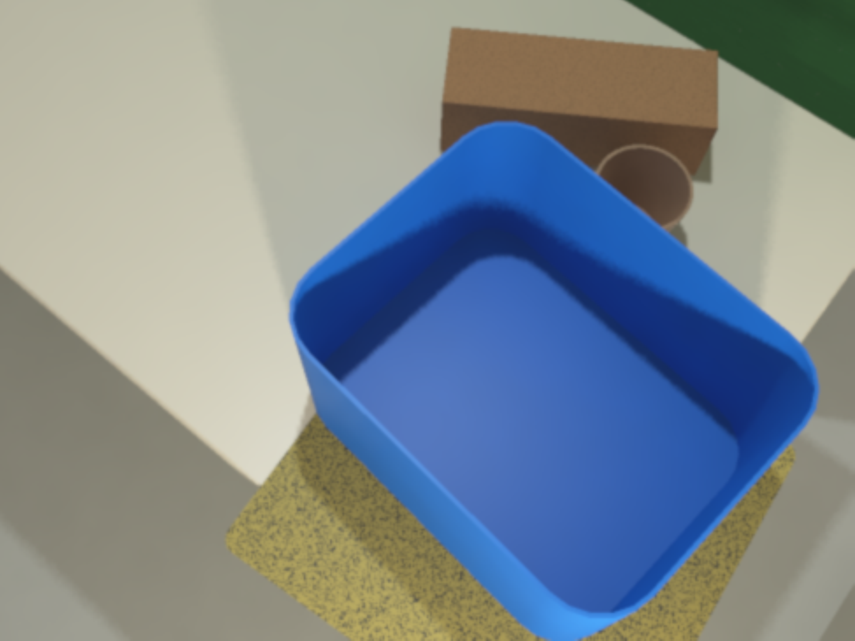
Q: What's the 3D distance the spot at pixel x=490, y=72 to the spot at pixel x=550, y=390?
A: 29.5 centimetres
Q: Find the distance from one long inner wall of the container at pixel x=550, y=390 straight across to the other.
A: 25.1 centimetres
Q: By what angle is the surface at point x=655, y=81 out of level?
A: 0°
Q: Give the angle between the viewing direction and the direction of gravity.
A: 22°
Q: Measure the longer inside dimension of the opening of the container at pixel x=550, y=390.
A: 32.1 centimetres
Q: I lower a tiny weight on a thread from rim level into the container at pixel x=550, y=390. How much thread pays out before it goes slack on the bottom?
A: 17.7 centimetres
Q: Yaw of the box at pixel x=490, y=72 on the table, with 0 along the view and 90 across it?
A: 86°
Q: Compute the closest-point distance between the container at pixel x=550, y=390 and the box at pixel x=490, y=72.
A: 7.9 centimetres
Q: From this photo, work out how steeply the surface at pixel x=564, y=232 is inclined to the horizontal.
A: 90°
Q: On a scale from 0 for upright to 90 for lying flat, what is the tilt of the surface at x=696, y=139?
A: 0°
